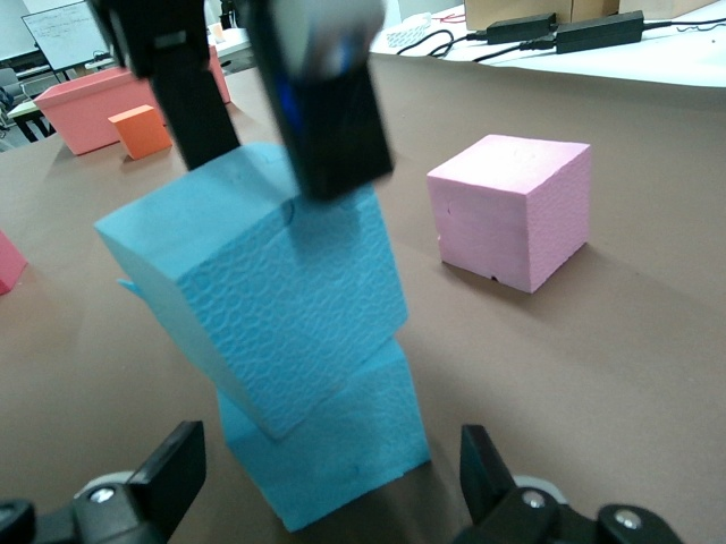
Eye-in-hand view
> Is the top block seen at column 258, row 272 rightward of where the gripper currently is? Return a boolean.
False
> Say the depth of the top block seen at column 258, row 272. (in centimetres) Leave out the unit.
11.0
